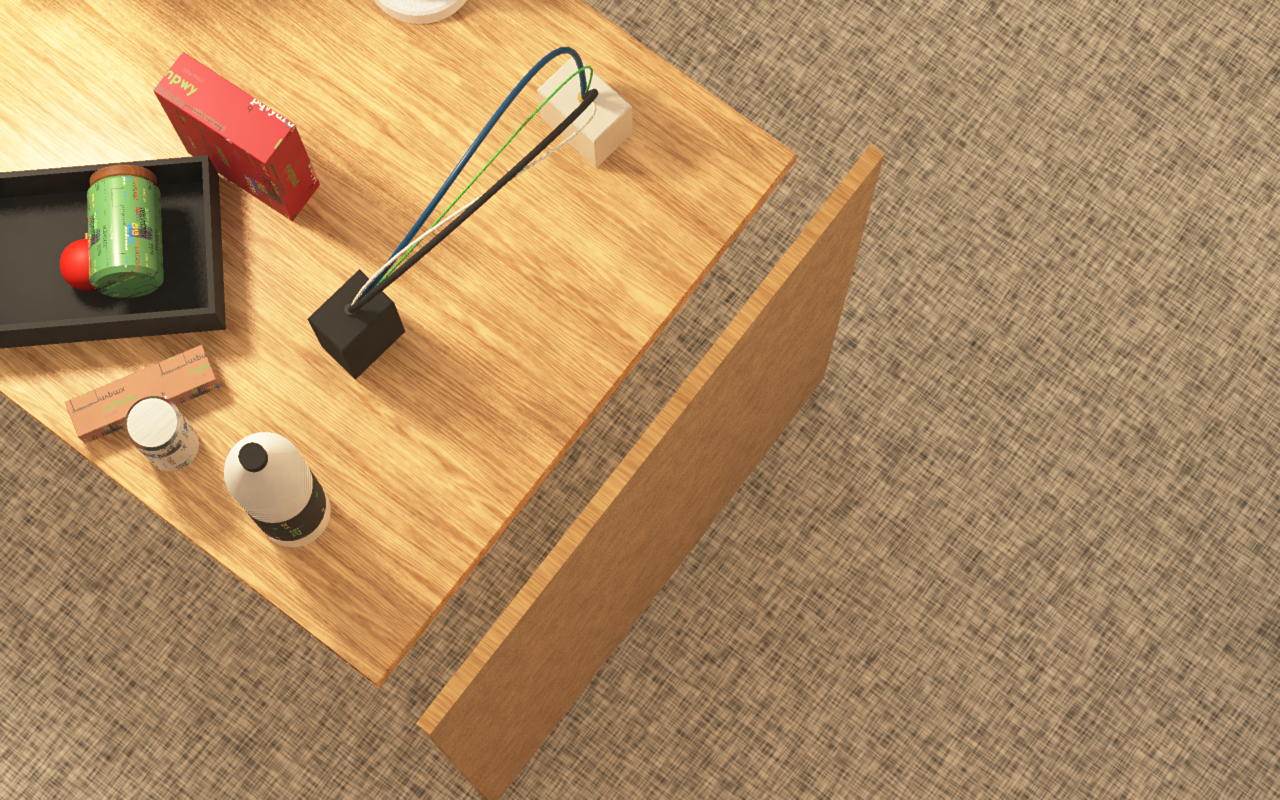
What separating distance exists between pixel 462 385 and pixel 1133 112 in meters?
1.533

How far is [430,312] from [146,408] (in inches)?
14.60

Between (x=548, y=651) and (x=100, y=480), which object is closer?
(x=548, y=651)

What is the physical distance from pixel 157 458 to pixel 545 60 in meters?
0.656

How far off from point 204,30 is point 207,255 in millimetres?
330

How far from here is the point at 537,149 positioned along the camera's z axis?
2.711m

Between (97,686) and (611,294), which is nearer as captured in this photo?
(611,294)

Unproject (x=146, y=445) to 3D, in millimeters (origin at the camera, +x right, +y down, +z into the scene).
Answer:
(-572, 53, 2819)

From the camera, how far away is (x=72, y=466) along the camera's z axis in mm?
3872

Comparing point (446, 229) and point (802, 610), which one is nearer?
point (446, 229)

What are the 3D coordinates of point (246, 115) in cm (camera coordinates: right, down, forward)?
(-45.5, -32.9, 281.3)

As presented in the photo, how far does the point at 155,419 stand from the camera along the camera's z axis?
2826 mm

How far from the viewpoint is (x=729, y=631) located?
380.3 cm

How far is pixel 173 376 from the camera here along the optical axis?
2.924m

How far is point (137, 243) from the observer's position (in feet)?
9.427

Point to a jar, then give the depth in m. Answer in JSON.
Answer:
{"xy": [124, 231], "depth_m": 2.874}

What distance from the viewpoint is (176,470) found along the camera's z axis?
2.930 metres

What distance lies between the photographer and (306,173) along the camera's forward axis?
9.674 feet
